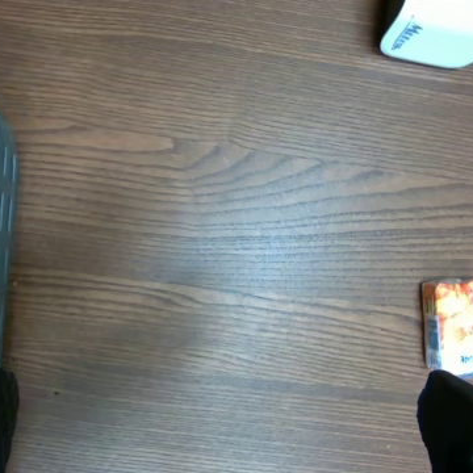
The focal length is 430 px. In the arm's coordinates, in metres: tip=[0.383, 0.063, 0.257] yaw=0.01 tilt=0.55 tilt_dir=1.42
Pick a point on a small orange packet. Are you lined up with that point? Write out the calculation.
Small orange packet: pixel (459, 304)
Spot straight below the gripper: (181, 305)
Gap right in the picture ≈ 0.228 m
Gap up in the picture ≈ 0.004 m
Picture right, in the arm's axes = (cos(yaw), sin(yaw)) = (cos(0.01), sin(0.01)) = (1.000, 0.010)
Picture up, in the arm's axes = (-sin(yaw), cos(yaw)) = (-0.010, 1.000)
Move = gap right * picture right + gap up * picture up = 0.228 * (1.000, 0.010) + 0.004 * (-0.010, 1.000) = (0.228, 0.006) m
Goal = tip + move = (0.383, 0.063) + (0.228, 0.006) = (0.611, 0.069) m
Length of the move = sqrt(0.228^2 + 0.006^2) = 0.228 m
Lined up (within 0.02 m)? 0.228 >= 0.02, so no
